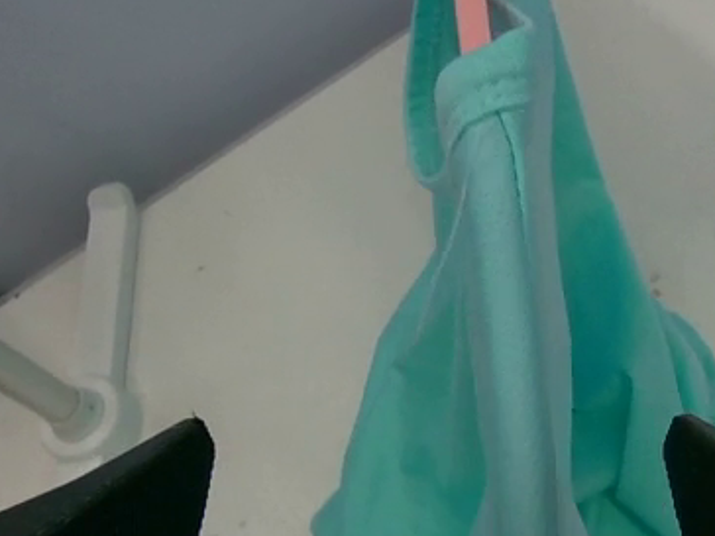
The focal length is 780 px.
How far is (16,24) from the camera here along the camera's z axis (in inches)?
21.27

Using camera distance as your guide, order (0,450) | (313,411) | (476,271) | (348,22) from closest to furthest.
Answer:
(476,271), (313,411), (0,450), (348,22)

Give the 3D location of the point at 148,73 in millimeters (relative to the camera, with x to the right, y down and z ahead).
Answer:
(-154, -144, 608)

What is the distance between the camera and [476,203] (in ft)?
0.496

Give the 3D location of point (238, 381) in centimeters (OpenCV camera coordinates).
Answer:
(-7.7, 7.6, 51.8)

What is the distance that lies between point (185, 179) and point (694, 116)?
1.257ft

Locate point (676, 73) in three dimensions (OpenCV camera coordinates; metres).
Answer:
(0.231, -0.141, 0.545)

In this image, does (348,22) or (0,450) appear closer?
(0,450)

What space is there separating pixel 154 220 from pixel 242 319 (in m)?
0.126

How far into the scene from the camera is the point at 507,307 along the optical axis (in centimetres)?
14.7

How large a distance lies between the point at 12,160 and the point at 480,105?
52.7 centimetres

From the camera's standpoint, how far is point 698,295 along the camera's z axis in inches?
17.85

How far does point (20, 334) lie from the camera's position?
592mm

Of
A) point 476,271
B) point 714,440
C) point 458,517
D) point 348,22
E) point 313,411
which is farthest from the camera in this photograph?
point 348,22

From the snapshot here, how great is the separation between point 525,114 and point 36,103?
508mm

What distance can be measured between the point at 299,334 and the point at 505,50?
15.21 inches

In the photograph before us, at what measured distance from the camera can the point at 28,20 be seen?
54.3cm

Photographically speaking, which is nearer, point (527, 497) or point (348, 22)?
point (527, 497)

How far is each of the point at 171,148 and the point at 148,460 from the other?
564 millimetres

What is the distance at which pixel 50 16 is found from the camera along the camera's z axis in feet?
1.797

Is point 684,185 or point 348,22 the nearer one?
point 684,185

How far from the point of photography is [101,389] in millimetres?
511

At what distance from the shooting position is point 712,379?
1.372 ft
